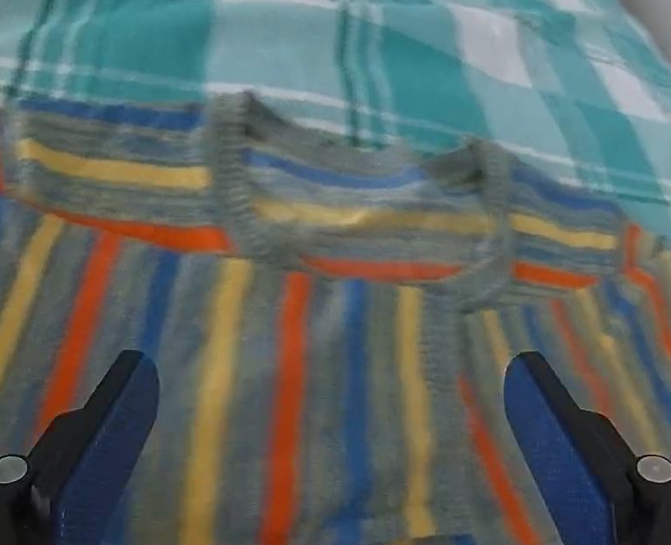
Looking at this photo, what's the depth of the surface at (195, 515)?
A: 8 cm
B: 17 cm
B
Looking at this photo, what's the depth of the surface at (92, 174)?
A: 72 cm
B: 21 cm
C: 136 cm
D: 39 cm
B
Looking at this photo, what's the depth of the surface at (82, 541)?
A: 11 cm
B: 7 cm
B
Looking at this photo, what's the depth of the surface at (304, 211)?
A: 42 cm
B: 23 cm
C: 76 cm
B
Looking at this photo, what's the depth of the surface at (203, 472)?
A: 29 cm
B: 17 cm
B
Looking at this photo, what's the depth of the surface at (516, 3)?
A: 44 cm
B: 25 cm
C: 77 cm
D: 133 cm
A
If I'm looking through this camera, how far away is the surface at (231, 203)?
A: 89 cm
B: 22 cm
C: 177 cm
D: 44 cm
B
